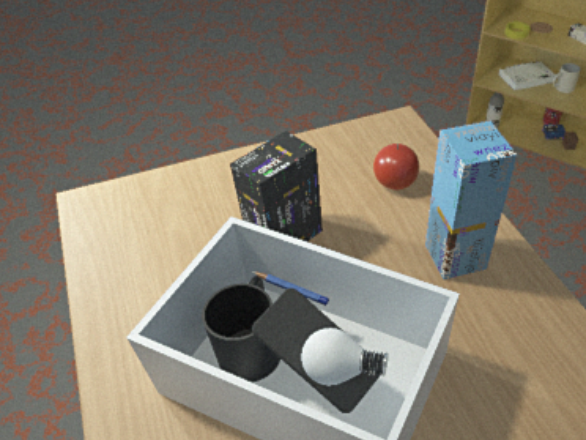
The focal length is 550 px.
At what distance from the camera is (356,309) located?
0.699m

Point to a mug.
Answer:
[237, 320]

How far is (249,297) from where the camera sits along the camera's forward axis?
0.677 meters

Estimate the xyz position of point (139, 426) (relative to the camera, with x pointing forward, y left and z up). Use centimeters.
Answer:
(64.8, 17.7, -24.1)

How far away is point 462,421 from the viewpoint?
606mm

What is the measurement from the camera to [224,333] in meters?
0.704

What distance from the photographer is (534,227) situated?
205.7cm

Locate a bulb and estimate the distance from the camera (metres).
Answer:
[339,358], 0.544 metres

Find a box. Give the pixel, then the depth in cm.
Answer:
(468, 197), 65.9 cm

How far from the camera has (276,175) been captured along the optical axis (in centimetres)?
71.7

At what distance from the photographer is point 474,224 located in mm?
695

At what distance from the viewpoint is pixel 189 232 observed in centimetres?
87.5

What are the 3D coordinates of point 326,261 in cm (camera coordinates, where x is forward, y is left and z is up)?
(66.2, -4.2, -5.0)
